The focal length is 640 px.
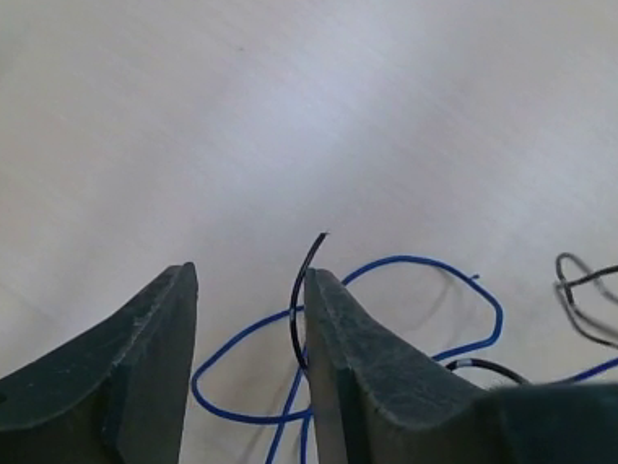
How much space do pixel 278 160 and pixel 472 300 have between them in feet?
0.261

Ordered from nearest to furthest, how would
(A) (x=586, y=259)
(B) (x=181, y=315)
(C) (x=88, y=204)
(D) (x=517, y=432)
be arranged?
(D) (x=517, y=432) → (B) (x=181, y=315) → (C) (x=88, y=204) → (A) (x=586, y=259)

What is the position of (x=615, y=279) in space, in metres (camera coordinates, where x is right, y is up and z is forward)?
(0.105, -0.016, 0.224)

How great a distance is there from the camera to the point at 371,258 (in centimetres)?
21.3

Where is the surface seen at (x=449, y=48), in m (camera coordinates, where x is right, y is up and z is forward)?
(0.049, 0.065, 0.224)

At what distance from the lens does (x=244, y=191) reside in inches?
8.24

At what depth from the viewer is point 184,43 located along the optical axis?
211 mm

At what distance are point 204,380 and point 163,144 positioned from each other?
77 mm

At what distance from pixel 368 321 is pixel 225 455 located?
0.376 feet

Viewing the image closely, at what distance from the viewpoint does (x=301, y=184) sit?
21.2 centimetres

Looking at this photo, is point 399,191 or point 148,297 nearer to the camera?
point 148,297

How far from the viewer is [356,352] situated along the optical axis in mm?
93

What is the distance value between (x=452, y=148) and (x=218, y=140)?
0.263 ft

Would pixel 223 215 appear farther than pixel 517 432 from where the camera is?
Yes

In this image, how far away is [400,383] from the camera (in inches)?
3.20

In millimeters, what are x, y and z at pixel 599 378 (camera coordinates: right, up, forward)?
(97, -49, 220)

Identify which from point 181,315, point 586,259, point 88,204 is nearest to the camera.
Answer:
point 181,315

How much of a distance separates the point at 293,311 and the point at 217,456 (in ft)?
0.167

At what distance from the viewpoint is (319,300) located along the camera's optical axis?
0.394 feet

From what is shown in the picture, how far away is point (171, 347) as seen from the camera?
0.107 meters

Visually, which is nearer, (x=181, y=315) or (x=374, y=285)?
(x=181, y=315)

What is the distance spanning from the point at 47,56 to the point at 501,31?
15.8 cm

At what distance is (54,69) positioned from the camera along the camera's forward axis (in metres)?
0.205
